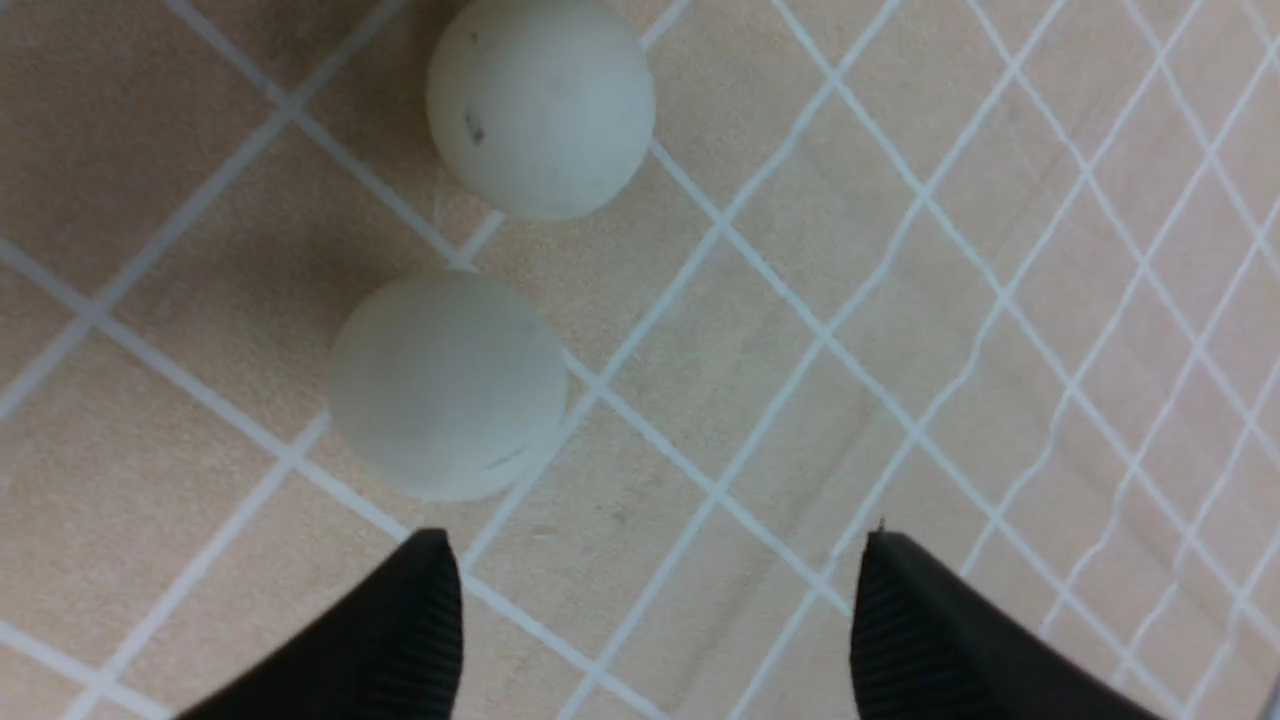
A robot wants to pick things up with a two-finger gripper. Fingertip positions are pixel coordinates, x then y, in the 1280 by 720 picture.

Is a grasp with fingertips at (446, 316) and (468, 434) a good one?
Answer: No

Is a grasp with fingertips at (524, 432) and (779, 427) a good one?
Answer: No

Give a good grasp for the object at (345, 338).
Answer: [[412, 548], [450, 214]]

